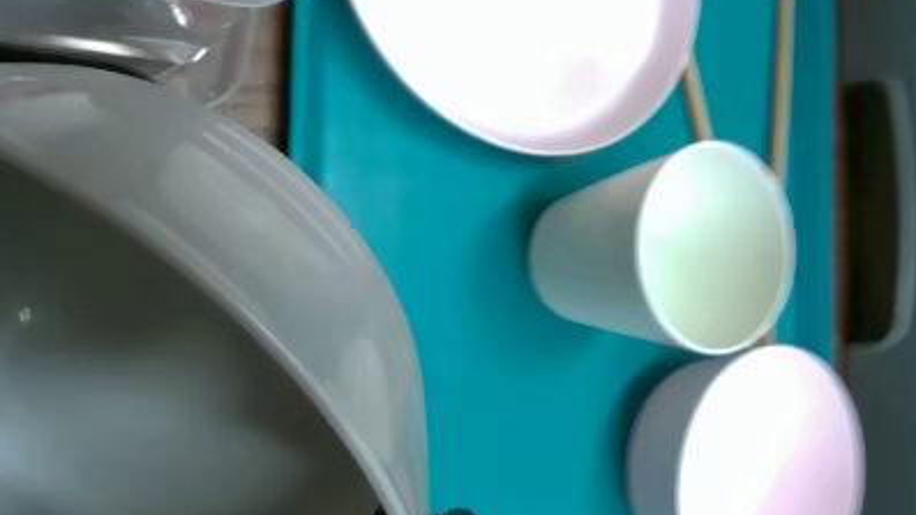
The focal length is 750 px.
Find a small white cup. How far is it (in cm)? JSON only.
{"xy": [642, 243], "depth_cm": 25.4}
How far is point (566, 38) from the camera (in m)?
0.342
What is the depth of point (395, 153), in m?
0.307
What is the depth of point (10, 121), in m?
0.074
